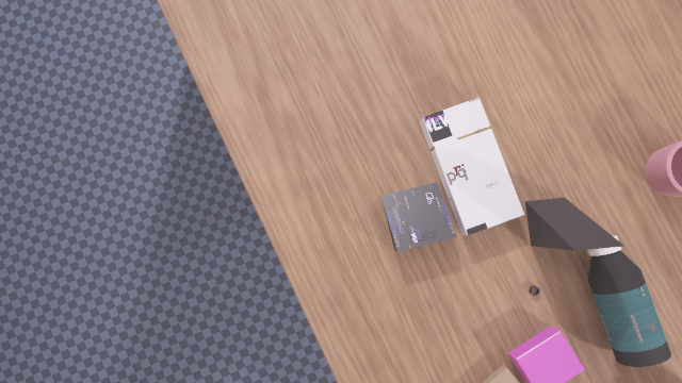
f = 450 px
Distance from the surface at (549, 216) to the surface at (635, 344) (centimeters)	15
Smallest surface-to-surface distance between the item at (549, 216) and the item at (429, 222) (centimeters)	9
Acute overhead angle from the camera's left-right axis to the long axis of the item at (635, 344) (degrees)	73
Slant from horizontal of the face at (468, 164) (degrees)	0
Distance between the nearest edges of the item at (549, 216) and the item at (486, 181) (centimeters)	1
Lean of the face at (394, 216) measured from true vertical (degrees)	68
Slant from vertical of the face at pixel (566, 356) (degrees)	90
